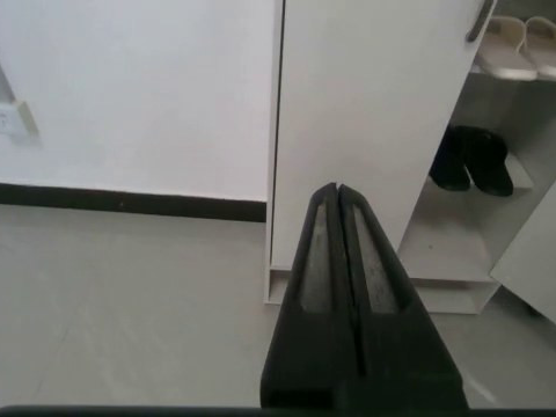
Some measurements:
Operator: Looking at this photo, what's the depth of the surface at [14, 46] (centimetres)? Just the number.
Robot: 76.2
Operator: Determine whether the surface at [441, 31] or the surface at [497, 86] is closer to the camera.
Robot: surface at [441, 31]
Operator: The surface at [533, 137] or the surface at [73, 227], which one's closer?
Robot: surface at [533, 137]
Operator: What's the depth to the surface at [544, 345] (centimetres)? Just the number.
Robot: 80.0
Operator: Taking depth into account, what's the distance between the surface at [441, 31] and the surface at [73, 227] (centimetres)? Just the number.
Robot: 92.0
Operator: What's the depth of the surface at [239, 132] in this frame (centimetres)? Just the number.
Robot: 84.9
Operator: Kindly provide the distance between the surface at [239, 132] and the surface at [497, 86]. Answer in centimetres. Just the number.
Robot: 54.9
